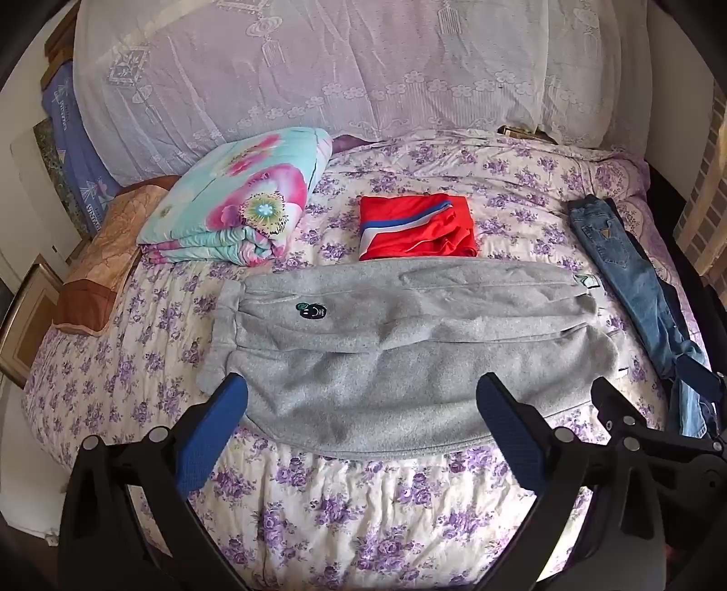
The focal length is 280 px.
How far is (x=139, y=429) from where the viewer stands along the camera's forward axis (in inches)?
12.38

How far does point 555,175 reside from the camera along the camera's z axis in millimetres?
535

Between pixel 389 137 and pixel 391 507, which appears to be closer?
pixel 391 507

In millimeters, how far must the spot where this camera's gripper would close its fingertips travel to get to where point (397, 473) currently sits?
237

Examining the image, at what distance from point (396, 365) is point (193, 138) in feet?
2.938

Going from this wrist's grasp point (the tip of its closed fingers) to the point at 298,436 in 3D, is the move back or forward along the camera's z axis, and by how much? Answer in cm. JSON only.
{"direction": "forward", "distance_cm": 17.3}

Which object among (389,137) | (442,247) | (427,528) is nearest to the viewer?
(427,528)

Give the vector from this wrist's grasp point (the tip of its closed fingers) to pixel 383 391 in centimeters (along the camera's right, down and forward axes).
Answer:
(2.9, 8.8, 22.4)

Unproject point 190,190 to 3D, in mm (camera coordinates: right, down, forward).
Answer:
(-426, -267, 563)

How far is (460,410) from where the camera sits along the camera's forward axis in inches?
12.30

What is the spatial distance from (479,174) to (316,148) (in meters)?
0.402

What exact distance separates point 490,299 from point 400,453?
10.37 inches

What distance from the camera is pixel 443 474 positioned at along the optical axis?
0.276 m

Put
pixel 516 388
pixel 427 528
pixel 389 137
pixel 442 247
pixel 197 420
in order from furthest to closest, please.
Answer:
pixel 389 137 → pixel 442 247 → pixel 516 388 → pixel 427 528 → pixel 197 420

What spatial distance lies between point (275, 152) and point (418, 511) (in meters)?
0.724

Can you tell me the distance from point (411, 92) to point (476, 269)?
0.490m

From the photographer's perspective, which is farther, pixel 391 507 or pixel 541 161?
pixel 541 161

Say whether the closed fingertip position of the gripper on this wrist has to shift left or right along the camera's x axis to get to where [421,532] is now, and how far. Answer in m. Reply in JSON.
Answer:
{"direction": "right", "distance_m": 0.069}

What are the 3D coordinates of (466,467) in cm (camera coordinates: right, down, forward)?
(12.6, 20.4, 27.5)

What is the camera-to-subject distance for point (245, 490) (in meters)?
0.272

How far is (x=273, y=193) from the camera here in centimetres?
49.5

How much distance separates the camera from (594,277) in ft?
1.302

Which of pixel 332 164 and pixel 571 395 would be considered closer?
pixel 571 395

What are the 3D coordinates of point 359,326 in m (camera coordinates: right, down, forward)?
(-0.003, 0.039, 0.381)

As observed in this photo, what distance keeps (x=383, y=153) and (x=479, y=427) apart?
2.161 feet

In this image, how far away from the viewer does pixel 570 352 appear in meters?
0.330

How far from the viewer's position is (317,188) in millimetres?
661
